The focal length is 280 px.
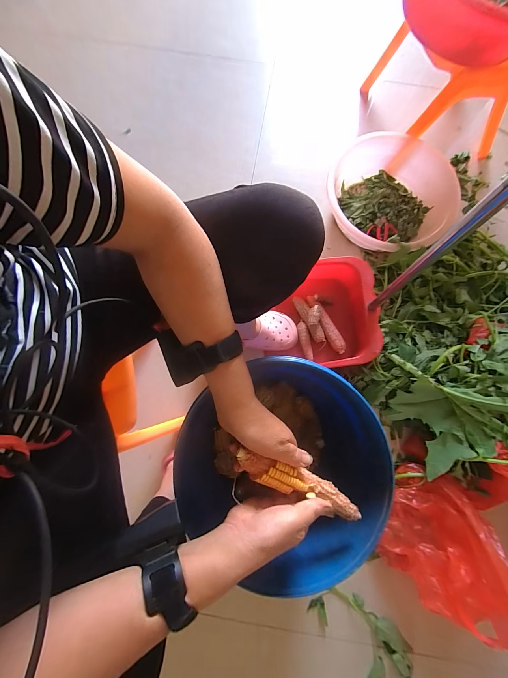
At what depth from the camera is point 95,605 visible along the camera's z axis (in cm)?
25.3

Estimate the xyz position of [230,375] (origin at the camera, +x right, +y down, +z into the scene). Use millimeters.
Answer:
(-25, 40, 309)

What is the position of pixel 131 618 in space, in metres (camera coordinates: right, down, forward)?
(-0.107, 0.245, 0.250)

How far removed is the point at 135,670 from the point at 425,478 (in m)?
0.649

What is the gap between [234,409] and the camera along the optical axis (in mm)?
315

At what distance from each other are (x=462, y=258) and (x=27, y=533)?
1.113 metres

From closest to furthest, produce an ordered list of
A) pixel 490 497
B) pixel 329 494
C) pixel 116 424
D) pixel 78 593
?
1. pixel 78 593
2. pixel 329 494
3. pixel 116 424
4. pixel 490 497

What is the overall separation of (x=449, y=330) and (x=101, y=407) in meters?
0.835

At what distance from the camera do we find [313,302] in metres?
0.791

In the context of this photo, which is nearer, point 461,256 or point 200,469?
point 200,469

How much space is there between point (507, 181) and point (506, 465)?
0.593 meters

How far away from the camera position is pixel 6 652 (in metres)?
0.227

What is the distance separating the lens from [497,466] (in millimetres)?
596

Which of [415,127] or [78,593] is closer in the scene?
[78,593]

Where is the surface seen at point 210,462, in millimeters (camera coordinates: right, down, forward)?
(-103, 289, 666)

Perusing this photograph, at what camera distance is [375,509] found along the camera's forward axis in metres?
0.404

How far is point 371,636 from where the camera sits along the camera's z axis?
0.696 meters

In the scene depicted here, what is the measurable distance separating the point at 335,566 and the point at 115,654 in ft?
0.914

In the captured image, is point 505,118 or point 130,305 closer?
point 130,305

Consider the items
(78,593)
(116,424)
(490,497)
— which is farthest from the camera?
(490,497)

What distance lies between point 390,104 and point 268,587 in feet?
4.682

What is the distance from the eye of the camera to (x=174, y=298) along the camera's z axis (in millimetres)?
283

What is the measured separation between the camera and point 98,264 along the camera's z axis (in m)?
0.349
